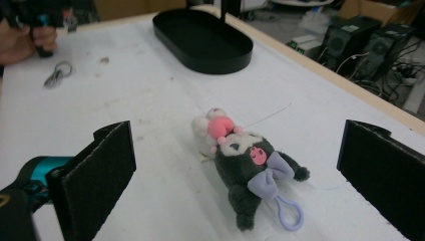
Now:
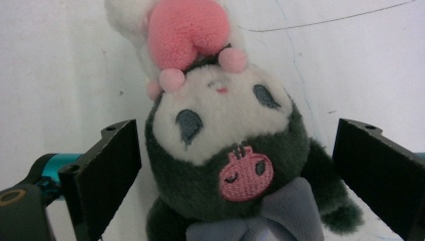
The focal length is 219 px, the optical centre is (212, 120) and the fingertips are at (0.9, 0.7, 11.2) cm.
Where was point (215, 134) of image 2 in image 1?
[244, 145]
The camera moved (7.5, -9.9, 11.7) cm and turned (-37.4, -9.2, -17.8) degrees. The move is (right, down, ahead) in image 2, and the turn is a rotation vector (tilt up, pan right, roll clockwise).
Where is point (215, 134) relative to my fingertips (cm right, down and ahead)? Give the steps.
In image 1: (244, 145)
Lens distortion: small
Without the rotation = (244, 145) rotated by (37.4, 9.2, 17.8) degrees = (303, 7)
Shift in y = 7 - 134 = -127 px
Pixels from centre = 7 - 120 = -113 px
Depth = (focal length · move down - pixels from centre · move ahead) / shift = (219 · (-9.9) - (-113) · 11.7) / (-127) = (-2168.1 - (-1322.1)) / (-127) = -846 / (-127) = 6.7 cm
Right of the camera = (x - centre x) · depth / focal length = (215 - 212) · 6.7 / 219 = 0.1 cm
Down from the camera = (y - centre y) · depth / focal length = (134 - 120) · 6.7 / 219 = 0.4 cm
From the fingertips = (right, down, depth) - fingertips = (0.1, 0.4, 6.7) - (0.9, 0.7, 11.2) = (-0.8, -0.3, -4.5) cm
Is that point where the fingertips would close? maybe
